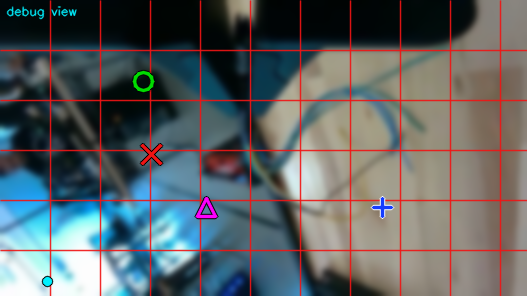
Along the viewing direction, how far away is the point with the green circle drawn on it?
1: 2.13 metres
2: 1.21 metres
1
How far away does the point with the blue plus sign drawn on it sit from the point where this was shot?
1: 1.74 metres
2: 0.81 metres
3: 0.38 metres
3
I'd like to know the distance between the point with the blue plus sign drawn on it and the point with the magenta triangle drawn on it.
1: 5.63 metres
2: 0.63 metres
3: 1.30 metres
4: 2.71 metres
4
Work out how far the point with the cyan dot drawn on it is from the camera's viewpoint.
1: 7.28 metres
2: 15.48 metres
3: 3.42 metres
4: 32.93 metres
3
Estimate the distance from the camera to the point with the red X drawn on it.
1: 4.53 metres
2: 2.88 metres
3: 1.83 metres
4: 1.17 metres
2
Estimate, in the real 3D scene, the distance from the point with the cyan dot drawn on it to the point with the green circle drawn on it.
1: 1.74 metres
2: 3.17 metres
2
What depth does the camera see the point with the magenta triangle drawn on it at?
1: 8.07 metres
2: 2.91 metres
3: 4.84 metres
2
